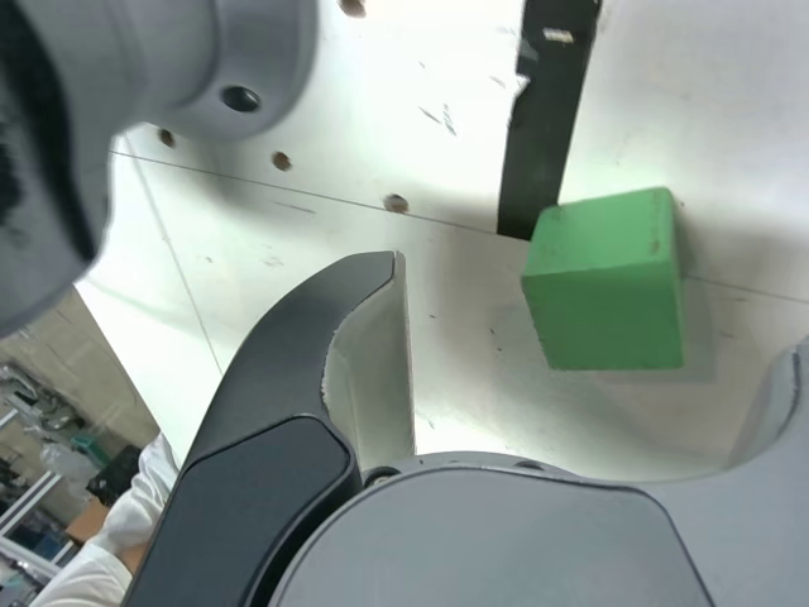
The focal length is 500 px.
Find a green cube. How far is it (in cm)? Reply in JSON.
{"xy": [602, 272], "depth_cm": 13.3}
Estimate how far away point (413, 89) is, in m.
0.161
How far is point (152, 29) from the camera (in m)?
0.127
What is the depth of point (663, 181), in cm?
15.0
